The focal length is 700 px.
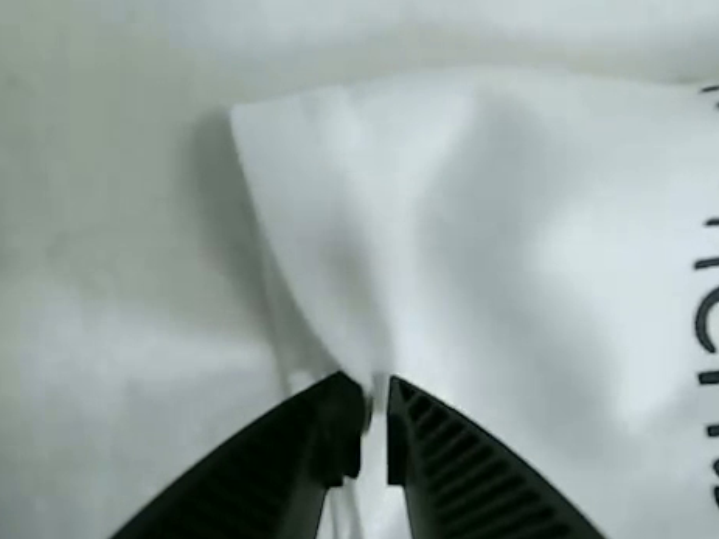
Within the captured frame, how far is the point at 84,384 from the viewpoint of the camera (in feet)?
0.469

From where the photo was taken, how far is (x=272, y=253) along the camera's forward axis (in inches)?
5.34

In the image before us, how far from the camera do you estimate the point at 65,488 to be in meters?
0.152

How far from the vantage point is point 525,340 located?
140 mm

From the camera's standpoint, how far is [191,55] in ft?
0.389

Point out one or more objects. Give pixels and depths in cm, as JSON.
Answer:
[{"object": "white shirt", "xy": [516, 235], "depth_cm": 13.4}]

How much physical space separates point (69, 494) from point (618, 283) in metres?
0.123

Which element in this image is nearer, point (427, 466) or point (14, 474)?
point (427, 466)

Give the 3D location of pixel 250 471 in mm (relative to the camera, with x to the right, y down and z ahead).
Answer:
(-16, 30, 103)

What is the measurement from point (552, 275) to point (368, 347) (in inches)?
1.51

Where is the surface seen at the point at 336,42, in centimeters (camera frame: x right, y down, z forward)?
(-0.4, -3.9, 12.2)

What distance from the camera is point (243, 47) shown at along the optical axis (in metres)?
0.120

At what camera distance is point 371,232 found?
132 mm

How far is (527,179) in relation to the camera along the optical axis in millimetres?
132

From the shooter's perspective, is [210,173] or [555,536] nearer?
[555,536]

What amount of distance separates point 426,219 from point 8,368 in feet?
0.281
